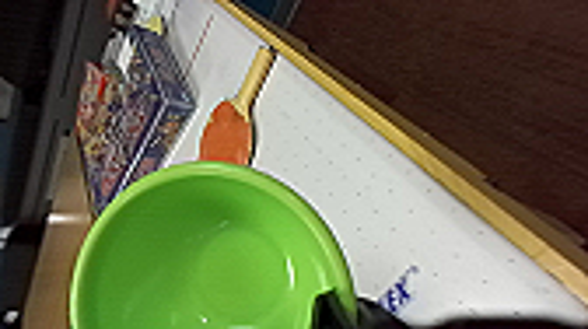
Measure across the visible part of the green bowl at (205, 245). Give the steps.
Actual size: about 11.7 cm
Opposite edges: (82, 245), (337, 245)
Size in the image = 337 - 82 = 255 px
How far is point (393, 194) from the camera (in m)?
0.300
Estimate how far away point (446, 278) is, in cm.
25.8
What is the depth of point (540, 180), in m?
0.828
